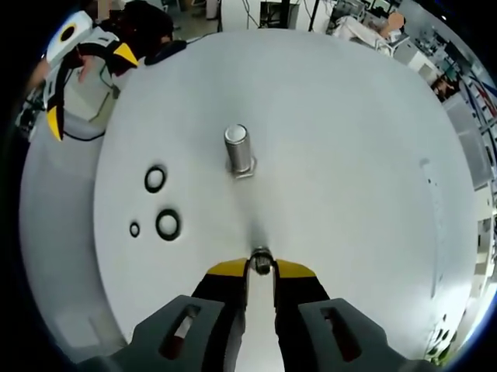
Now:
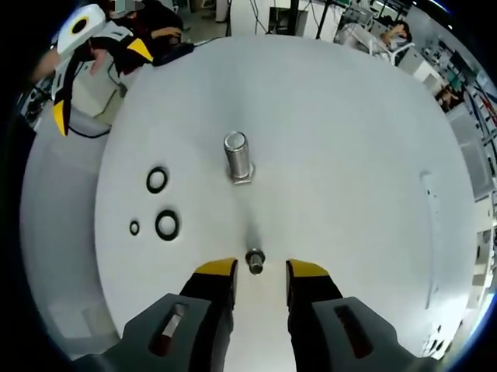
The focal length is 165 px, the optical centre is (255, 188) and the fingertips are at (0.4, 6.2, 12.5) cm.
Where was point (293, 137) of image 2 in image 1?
[290, 129]
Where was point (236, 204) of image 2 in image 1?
[238, 200]
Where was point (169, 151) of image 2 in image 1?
[166, 149]
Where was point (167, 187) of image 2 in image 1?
[166, 185]
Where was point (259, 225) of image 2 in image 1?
[264, 221]
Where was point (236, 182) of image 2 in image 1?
[238, 176]
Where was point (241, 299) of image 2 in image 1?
[251, 300]
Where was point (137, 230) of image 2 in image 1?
[137, 231]
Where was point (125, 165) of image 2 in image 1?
[121, 166]
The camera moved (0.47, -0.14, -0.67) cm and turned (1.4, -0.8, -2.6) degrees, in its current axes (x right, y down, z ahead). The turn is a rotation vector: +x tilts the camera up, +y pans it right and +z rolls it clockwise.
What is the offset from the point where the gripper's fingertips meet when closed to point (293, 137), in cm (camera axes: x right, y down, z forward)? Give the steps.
Same point in image 1: (290, 129)
Lens distortion: small
Without the rotation = (290, 129) rotated by (-1.4, 0.8, 2.6) degrees = (295, 135)
Shift in x = 295 - 293 = 2 px, too small to triangulate
Depth ≈ 19.9 cm
Right of the camera ≈ 4.8 cm
Down from the camera ≈ -6.5 cm
From the fingertips = (right, down, depth) - fingertips = (4.8, -6.5, 19.9) - (0.4, 6.2, 12.5) = (4.4, -12.7, 7.4) cm
Would the fingertips close on that exact spot? no
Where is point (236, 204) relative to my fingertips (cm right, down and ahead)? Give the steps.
Same point in image 1: (238, 200)
Lens distortion: small
Without the rotation = (238, 200) rotated by (-1.4, 0.8, 2.6) degrees = (240, 203)
Shift in x = 240 - 236 = 4 px, too small to triangulate
Depth ≈ 17.4 cm
Right of the camera = (x - centre x) * depth / focal length = (236 - 255) * 17.4 / 165 = -2.0 cm
Down from the camera = (y - centre y) * depth / focal length = (204 - 188) * 17.4 / 165 = 1.7 cm
From the fingertips = (right, down, depth) - fingertips = (-2.0, 1.7, 17.4) - (0.4, 6.2, 12.5) = (-2.4, -4.5, 4.9) cm
Would the fingertips close on that exact spot? no
